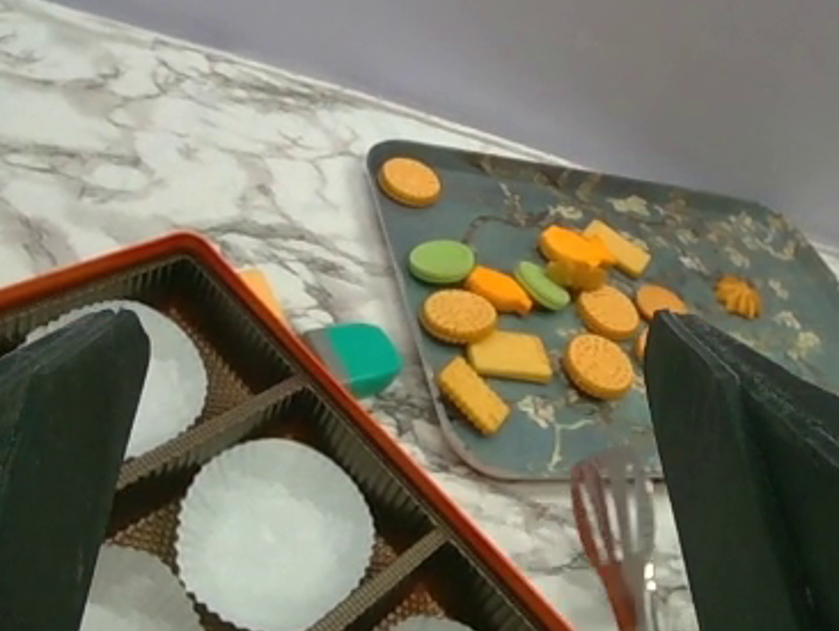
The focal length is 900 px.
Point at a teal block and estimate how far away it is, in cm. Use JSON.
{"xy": [361, 354], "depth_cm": 52.4}
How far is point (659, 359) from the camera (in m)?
0.14
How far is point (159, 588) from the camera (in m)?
0.38
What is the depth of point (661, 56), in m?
0.77
